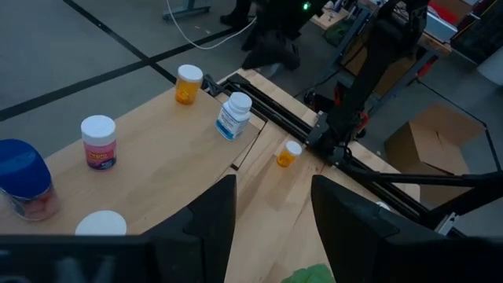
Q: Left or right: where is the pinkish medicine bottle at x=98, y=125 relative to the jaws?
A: The pinkish medicine bottle at x=98, y=125? left.
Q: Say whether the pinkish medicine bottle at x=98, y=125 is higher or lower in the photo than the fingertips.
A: The pinkish medicine bottle at x=98, y=125 is higher in the photo.
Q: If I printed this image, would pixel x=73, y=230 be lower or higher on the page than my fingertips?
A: In the image, pixel x=73, y=230 appears lower than the fingertips.
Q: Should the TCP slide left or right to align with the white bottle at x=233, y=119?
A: Looks like left.
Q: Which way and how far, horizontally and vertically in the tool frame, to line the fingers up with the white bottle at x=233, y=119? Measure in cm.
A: Aligning the claw with the white bottle at x=233, y=119 in gripper coordinates takes 4.7 centimeters left and 5.6 centimeters down.
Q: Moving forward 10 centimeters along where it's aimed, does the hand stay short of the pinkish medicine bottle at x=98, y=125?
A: Yes
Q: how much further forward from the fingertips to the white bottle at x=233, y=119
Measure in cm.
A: About 33.9 centimeters along the axis.
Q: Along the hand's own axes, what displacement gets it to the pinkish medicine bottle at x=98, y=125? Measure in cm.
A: Shift 20.3 centimeters left, 3.0 centimeters down and 20.6 centimeters forward.
